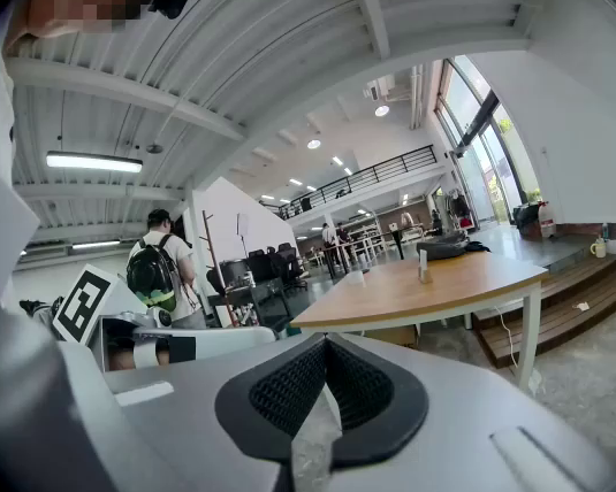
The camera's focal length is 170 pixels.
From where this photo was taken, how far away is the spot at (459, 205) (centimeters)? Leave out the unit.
371.4
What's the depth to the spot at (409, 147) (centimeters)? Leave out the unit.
520.0
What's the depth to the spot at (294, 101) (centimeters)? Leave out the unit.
161.3
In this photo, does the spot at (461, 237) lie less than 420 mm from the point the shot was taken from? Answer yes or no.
no
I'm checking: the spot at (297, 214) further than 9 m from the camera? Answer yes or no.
no
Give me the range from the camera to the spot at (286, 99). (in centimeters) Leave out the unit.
165.1
